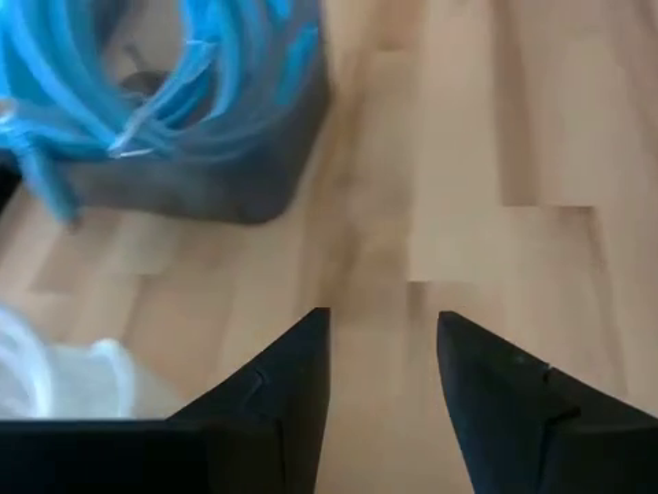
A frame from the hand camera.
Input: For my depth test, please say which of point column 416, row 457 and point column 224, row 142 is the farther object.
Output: point column 224, row 142
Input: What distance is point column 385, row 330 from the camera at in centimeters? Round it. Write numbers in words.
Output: twenty centimetres
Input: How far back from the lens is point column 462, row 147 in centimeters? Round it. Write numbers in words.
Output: twenty-five centimetres
